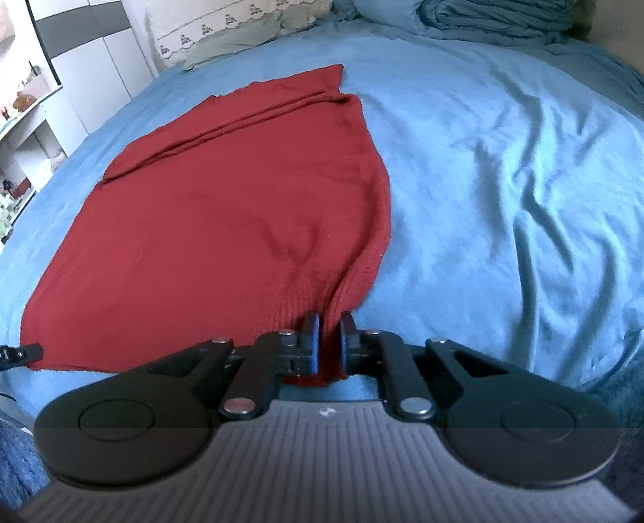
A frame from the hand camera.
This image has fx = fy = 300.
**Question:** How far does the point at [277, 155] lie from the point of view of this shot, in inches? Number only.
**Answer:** 9.7

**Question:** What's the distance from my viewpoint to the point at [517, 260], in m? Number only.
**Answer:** 0.135

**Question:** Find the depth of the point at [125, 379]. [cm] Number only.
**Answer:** 6.1

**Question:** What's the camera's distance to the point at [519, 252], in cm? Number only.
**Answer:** 13.8

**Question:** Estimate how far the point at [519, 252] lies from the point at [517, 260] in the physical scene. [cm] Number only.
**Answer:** 0.6

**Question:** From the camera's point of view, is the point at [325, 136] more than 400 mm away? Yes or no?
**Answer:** No

